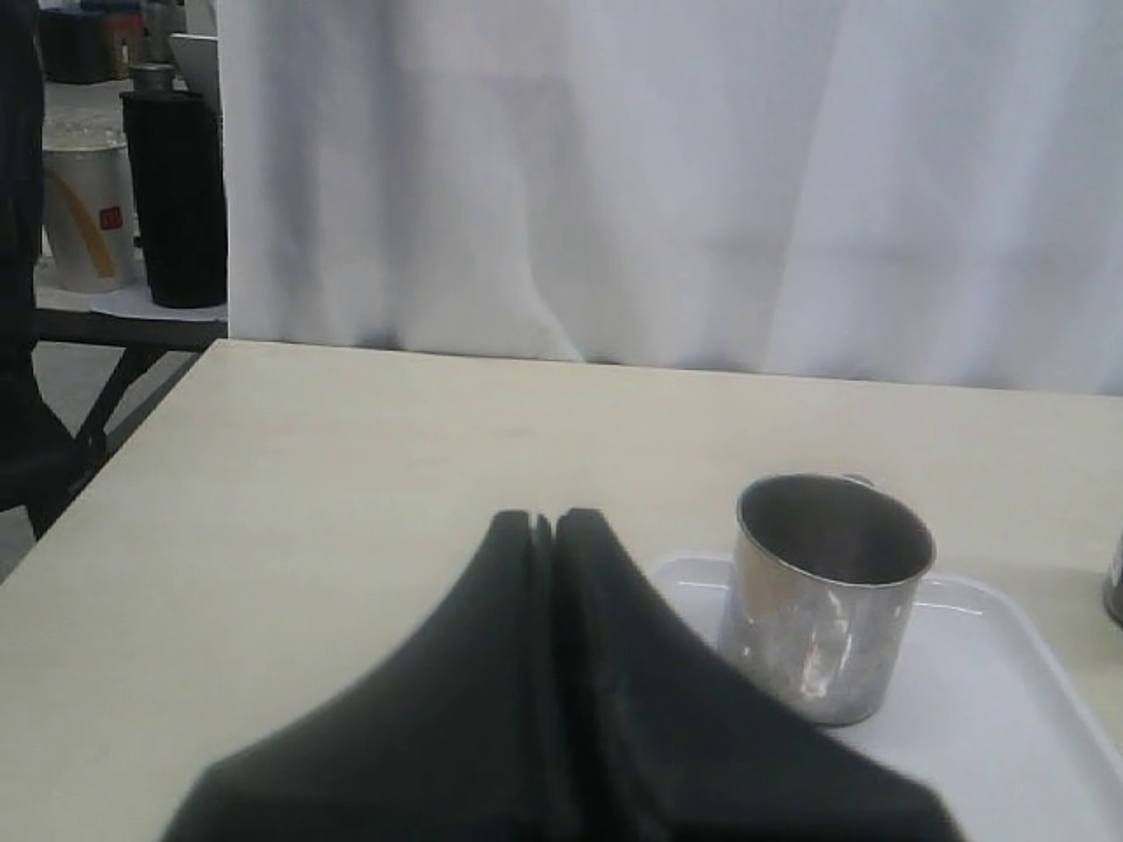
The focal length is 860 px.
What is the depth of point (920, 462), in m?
0.595
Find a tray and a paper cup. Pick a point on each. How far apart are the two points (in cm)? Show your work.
Tray: at (985, 720), depth ≈ 38.6 cm
Paper cup: at (88, 188), depth ≈ 74.9 cm
Gap across the image ≈ 67.1 cm
Depth gap = 74.9 - 38.6 = 36.3 cm
Distance = √(gap across the image² + depth gap²) = √(67.1² + 36.3²) = 76.3 cm
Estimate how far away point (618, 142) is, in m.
0.621
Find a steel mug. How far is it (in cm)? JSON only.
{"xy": [836, 556], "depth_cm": 40.7}
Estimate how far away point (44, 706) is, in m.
0.363
